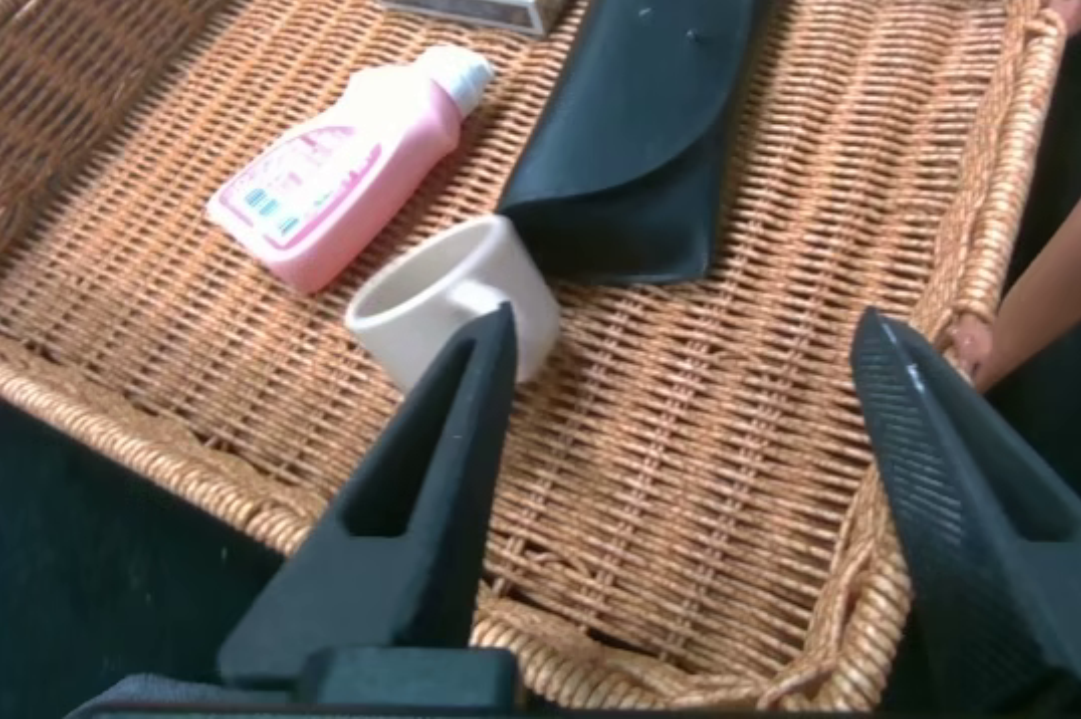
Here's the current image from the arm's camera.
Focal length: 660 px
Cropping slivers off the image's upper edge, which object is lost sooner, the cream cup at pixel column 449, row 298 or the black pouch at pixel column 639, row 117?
the black pouch
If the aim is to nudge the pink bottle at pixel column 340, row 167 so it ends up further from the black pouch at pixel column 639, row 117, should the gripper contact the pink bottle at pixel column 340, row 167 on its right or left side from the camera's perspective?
right
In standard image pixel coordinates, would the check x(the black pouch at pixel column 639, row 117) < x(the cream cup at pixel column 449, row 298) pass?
no
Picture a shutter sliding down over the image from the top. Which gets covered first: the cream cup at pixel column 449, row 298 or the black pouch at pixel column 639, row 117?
the black pouch
